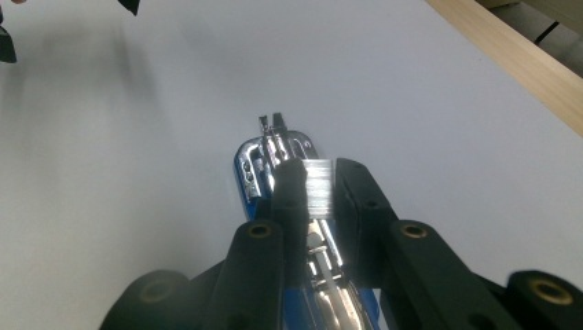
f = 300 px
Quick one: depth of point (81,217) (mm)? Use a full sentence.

From the viewpoint of this photo, point (81,217) is 189 millimetres away.

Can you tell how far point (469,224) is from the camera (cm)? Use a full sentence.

The depth of point (469,224) is 19.0 centimetres.

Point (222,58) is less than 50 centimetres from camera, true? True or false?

True

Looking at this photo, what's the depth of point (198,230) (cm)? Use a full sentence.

The camera sees point (198,230) at a depth of 18.6 centimetres.

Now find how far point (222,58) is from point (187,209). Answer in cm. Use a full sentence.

The distance separating point (187,209) and point (222,58) is roughly 15.9 centimetres.

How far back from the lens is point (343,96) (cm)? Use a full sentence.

The range from the camera to point (343,96) is 25.6 centimetres.

